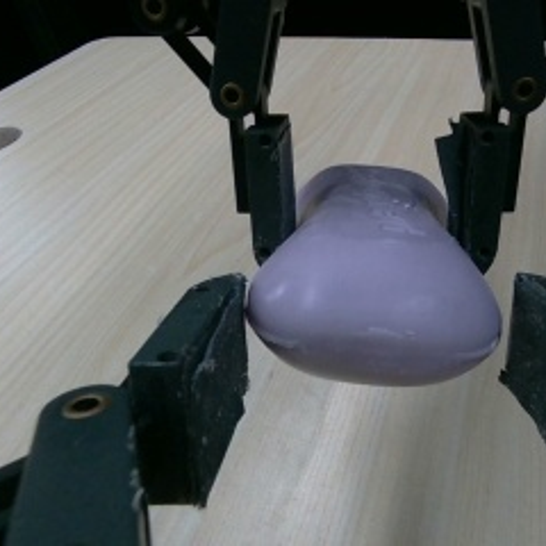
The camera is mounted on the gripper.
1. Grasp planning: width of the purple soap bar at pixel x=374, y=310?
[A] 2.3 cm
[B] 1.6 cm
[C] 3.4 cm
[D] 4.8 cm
D
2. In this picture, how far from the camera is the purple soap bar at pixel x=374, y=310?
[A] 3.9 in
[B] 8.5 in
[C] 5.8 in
A
